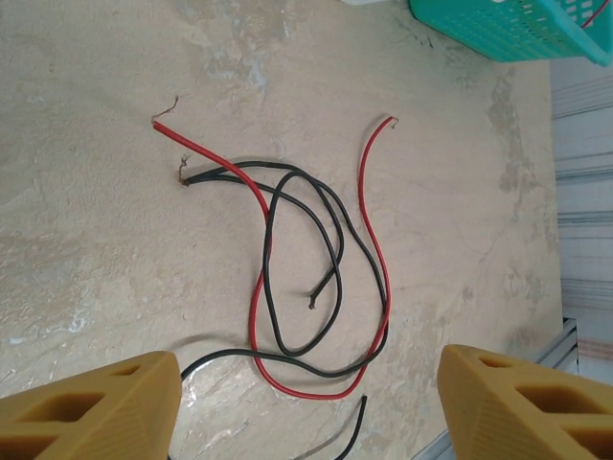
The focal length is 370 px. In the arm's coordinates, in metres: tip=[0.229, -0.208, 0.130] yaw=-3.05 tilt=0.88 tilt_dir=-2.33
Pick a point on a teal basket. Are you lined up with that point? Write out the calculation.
Teal basket: pixel (510, 31)
Spot straight below the gripper: (144, 311)
Gap right in the image ≈ 0.279 m
Gap up in the image ≈ 0.225 m
Image right, in the arm's axes = (cos(yaw), sin(yaw)) = (cos(-3.05), sin(-3.05)) = (-0.996, -0.091)
Image up, in the arm's axes = (-sin(yaw), cos(yaw)) = (0.091, -0.996)
Move = gap right * image right + gap up * image up = 0.279 * (-0.996, -0.091) + 0.225 * (0.091, -0.996) = (-0.257, -0.249) m
Target = tip + move = (0.229, -0.208) + (-0.257, -0.249) = (-0.028, -0.457) m
Distance to move = sqrt((-0.257)^2 + (-0.249)^2) = 0.358 m
Lined up (within 0.02 m)? 0.358 >= 0.02, so no
